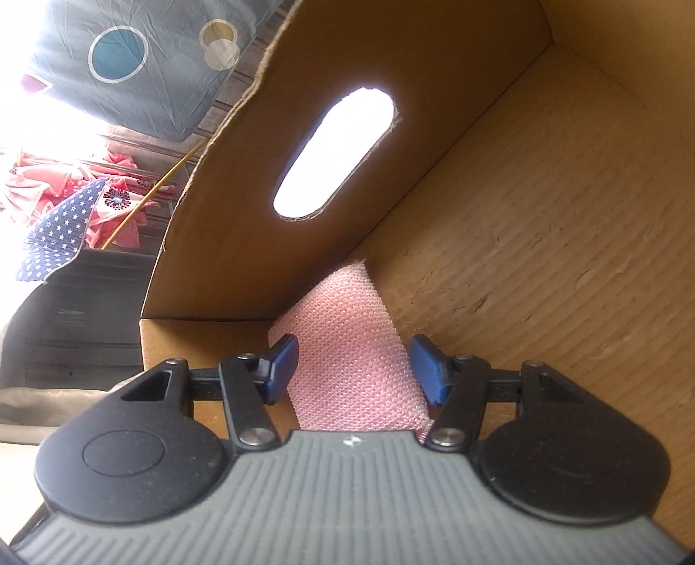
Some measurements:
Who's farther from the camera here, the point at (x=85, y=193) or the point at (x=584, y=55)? The point at (x=85, y=193), it's more distant.
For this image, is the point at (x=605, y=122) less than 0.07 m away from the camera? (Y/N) N
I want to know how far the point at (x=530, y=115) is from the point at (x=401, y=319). 0.115 m
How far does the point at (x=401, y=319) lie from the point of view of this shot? 0.157 m from the camera.
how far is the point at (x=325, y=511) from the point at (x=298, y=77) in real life Somewhere around 0.104 m.
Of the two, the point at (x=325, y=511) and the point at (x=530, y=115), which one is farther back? The point at (x=530, y=115) is more distant.
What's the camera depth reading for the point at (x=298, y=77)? Roughly 0.082 m.
